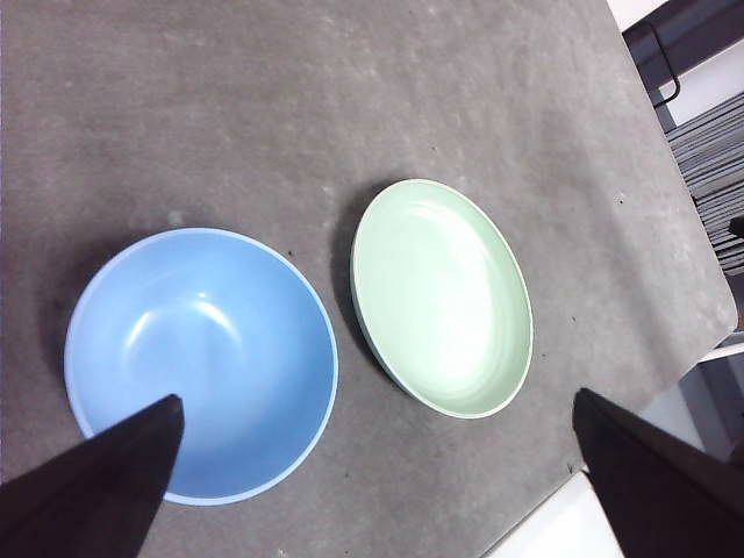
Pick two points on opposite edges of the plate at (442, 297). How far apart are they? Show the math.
Physical span ≈ 19.8 cm
Opposite edges: (405, 181), (476, 418)
Span in the image = √((476 - 405)² + (418 - 181)²) = 247 px
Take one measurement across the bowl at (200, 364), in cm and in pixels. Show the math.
Physical span ≈ 13.6 cm
Opposite edges: (94, 277), (311, 446)
Span in the image = √((311 - 94)² + (446 - 277)²) = 275 px
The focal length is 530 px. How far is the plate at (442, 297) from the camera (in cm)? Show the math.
Distance = focal length × physical span / span in the image = 530 × 19.8 / 247 = 42.5 cm
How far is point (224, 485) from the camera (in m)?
0.258
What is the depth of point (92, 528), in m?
0.090
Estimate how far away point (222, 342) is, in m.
0.314
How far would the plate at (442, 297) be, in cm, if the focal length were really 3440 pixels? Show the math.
Distance = focal length × physical span / span in the image = 3440 × 19.8 / 247 = 275.8 cm
